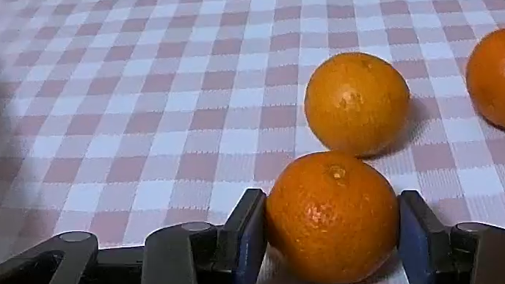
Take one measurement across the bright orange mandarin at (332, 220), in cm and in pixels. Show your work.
True size ≈ 3.5 cm
Edge pixels: (332, 151), (332, 283)
Apparent size = 283 - 151 = 132 px
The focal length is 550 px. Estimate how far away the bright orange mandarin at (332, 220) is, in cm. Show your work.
Distance = focal length * true size / apparent size = 550 * 3.5 / 132 = 14.6 cm
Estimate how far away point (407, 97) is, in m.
0.199
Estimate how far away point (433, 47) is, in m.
0.267
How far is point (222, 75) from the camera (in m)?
0.256
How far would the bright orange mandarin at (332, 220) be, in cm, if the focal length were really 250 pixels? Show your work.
Distance = focal length * true size / apparent size = 250 * 3.5 / 132 = 6.6 cm
